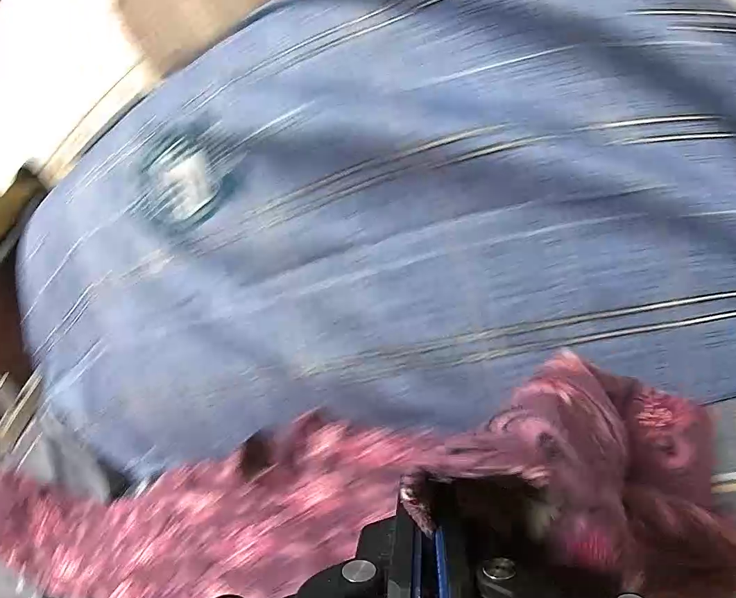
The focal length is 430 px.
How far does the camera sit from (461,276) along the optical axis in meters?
0.31

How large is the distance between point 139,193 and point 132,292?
4.36 inches

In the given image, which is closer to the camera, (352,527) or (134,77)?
(352,527)

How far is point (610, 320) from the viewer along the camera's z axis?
26.8 cm

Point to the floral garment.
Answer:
[591, 454]

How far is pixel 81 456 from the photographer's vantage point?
1.689 feet

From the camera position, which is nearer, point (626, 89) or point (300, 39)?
point (626, 89)

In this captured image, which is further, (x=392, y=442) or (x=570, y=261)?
(x=392, y=442)

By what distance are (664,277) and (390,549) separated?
0.27m

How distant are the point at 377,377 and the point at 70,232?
46.0 cm

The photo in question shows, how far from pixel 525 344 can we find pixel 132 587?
0.44m

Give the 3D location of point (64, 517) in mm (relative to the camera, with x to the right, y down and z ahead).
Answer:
(-445, 277, 434)

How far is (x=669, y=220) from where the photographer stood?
0.24 meters

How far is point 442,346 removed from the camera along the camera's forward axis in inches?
12.67

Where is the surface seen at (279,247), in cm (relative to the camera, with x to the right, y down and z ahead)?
(-7.7, -4.6, 36.3)

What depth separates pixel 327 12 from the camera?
0.30m

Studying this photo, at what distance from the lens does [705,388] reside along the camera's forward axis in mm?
241

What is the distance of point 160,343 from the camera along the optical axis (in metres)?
0.43
